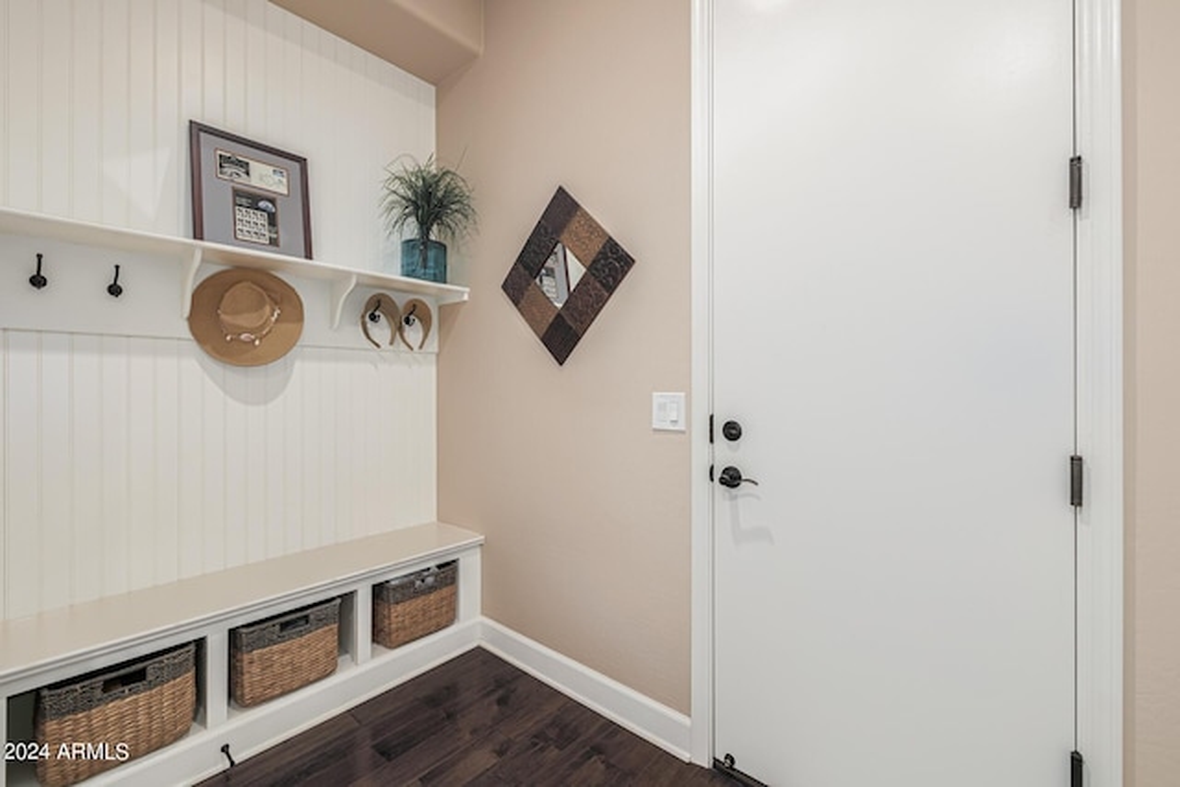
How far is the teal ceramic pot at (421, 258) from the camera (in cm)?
239.1
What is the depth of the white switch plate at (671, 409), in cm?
174.6
